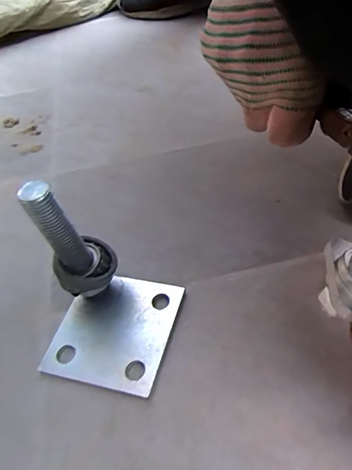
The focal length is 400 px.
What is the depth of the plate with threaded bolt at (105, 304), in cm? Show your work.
Endpoints: (43, 181), (43, 373)
Actual size ≈ 14.3 cm
Apparent size = 373 - 181 = 192 px
Depth = focal length × actual size / apparent size = 400 × 14.3 / 192 = 29.8 cm
